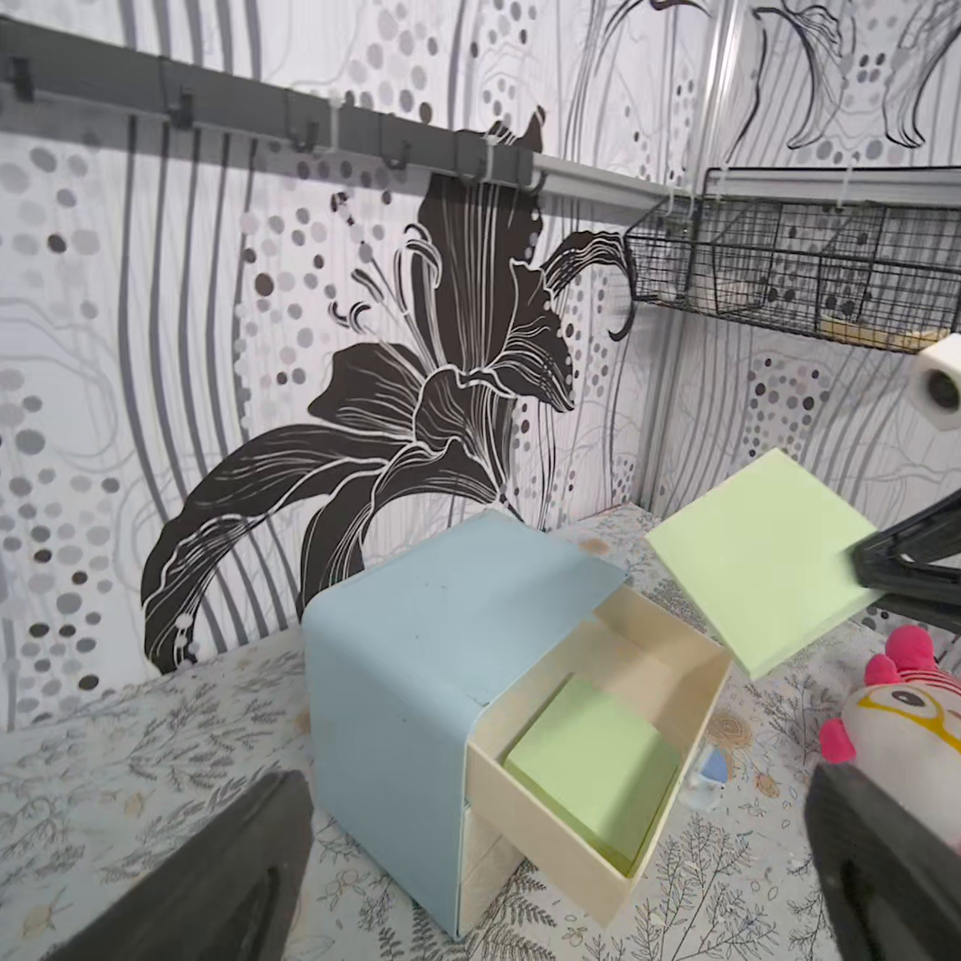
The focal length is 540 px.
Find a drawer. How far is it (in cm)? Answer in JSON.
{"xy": [633, 652], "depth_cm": 38.0}
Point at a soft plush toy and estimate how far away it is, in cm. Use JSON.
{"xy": [922, 729], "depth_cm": 39.6}
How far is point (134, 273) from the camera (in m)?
0.377
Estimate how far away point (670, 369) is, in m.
0.833
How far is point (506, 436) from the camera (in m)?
0.678
